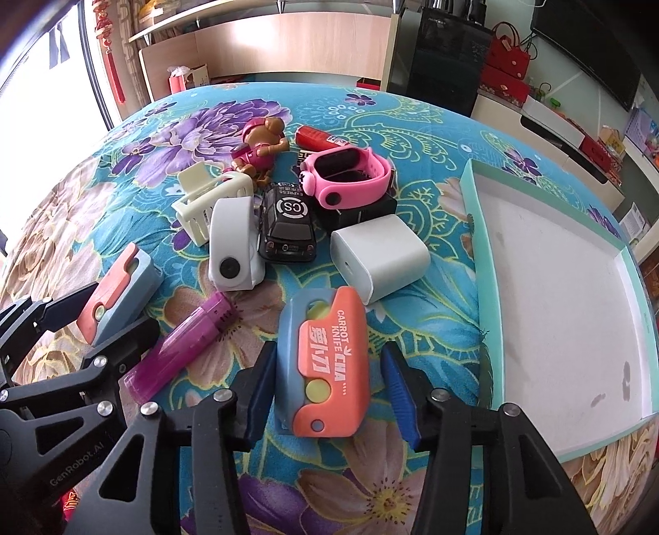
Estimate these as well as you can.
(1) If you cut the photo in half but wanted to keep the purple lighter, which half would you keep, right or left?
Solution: Left
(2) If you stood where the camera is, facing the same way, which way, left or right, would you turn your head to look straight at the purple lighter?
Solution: Left
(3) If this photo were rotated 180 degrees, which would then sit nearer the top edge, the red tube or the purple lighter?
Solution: The purple lighter
